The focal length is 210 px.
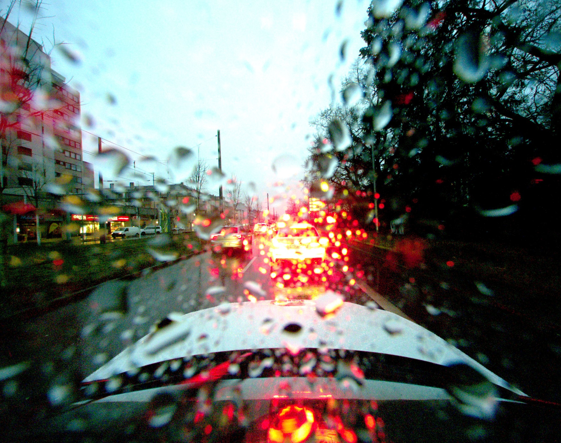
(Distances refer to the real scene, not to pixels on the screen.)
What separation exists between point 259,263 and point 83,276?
474 cm

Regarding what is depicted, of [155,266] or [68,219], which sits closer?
[155,266]

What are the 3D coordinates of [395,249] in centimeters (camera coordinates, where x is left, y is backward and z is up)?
(-472, -895, -123)

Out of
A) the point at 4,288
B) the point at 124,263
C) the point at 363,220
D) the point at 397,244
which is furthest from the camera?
the point at 363,220

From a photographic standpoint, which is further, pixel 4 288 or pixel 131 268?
pixel 131 268

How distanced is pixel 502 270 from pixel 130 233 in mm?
49949

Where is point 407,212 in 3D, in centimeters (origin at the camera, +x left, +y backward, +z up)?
(-760, -1299, 47)

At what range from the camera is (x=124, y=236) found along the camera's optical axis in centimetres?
3920

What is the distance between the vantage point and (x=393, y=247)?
29.7ft

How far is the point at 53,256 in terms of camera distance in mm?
10551

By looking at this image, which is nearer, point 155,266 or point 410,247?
point 155,266

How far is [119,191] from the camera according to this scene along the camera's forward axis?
3140 centimetres

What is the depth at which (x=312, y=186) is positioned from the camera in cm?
3053

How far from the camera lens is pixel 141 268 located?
6.54 m

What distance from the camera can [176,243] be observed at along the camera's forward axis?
16.6 m

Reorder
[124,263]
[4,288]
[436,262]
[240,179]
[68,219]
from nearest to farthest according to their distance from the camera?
[4,288] < [436,262] < [124,263] < [240,179] < [68,219]

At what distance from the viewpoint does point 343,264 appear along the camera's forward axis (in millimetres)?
6289

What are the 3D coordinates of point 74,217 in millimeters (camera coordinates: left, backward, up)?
(37560, -37621, 485)

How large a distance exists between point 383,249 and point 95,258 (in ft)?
43.2

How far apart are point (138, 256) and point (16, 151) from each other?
20.3ft

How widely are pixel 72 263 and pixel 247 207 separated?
26.7 meters

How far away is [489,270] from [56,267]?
1319 centimetres

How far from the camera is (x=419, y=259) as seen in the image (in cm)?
720
